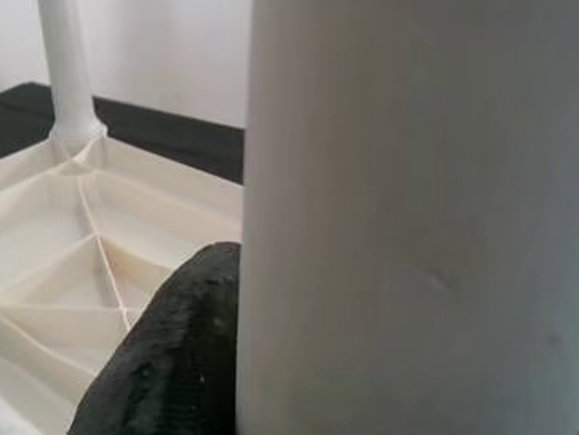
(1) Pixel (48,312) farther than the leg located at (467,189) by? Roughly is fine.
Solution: about 35 centimetres
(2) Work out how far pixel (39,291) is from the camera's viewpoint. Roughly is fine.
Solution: about 42 centimetres
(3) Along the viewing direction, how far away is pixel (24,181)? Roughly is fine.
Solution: about 51 centimetres
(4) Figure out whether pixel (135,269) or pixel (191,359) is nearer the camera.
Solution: pixel (191,359)
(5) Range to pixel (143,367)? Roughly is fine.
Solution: about 6 centimetres
